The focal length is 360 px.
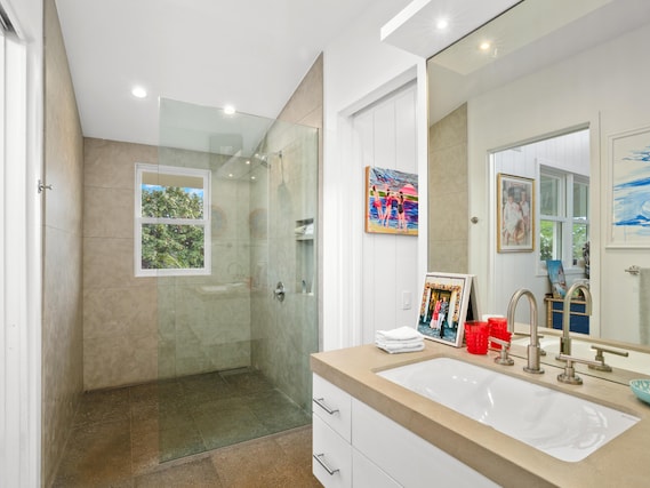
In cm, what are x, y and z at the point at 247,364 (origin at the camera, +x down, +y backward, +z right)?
(81, -245, -53)

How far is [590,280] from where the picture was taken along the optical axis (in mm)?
1094

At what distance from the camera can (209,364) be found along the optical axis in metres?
2.32

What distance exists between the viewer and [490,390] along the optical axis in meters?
1.13

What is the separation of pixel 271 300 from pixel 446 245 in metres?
1.34

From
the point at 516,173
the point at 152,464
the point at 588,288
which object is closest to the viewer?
the point at 588,288

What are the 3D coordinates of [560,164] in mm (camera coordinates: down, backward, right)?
(-265, -1174, 780)

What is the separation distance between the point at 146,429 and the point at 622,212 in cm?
298

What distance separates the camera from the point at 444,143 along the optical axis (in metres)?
1.57

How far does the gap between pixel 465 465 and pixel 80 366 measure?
3472 mm

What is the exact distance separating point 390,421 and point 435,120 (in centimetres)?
126

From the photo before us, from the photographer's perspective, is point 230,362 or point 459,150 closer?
point 459,150

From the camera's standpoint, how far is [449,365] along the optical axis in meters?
1.29

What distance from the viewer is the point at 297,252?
2.56 meters

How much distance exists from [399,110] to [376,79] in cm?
36

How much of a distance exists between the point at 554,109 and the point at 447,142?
0.45 metres

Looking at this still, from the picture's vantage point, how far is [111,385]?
3452 millimetres

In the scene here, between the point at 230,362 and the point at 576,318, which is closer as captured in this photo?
the point at 576,318

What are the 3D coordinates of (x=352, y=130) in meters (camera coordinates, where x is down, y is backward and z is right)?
(-0.74, -2.33, 0.18)

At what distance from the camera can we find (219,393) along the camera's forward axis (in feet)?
7.74

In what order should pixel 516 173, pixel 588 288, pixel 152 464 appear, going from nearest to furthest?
pixel 588 288 → pixel 516 173 → pixel 152 464

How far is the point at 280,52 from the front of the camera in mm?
2383

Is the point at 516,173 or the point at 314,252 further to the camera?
the point at 314,252
